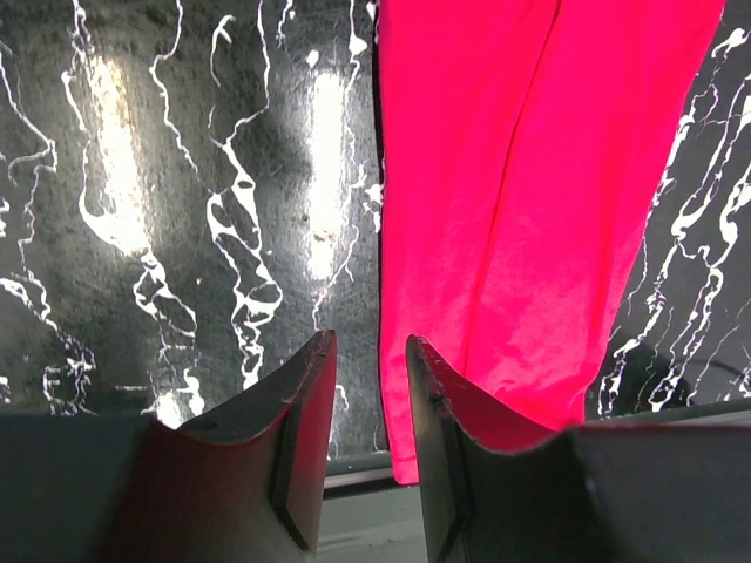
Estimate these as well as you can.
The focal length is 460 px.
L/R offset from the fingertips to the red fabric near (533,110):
right by 0.08 m
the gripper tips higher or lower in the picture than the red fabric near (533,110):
lower
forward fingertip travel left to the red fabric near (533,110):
0.14 m
